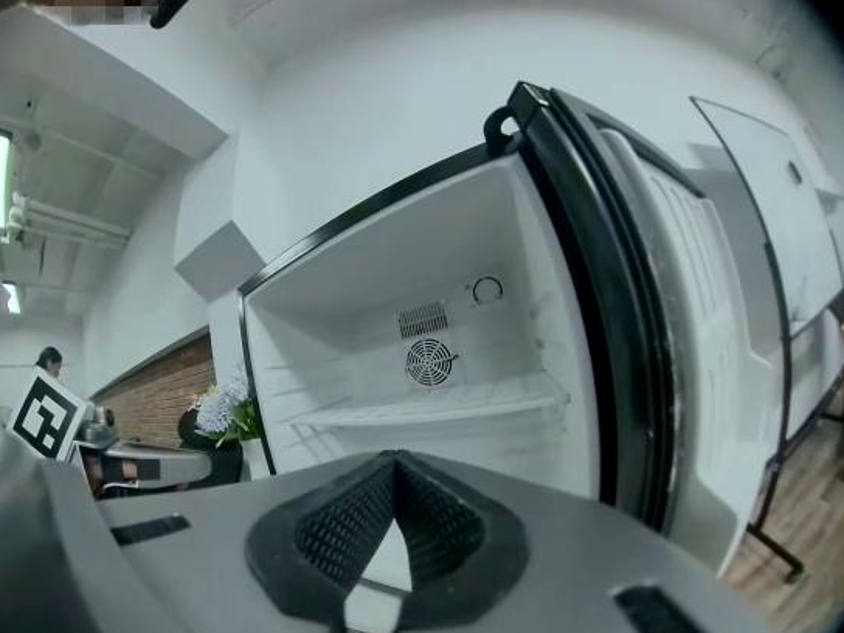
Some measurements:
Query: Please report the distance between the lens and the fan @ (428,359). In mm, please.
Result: 391 mm
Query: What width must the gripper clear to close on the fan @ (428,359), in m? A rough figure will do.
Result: 0.08 m
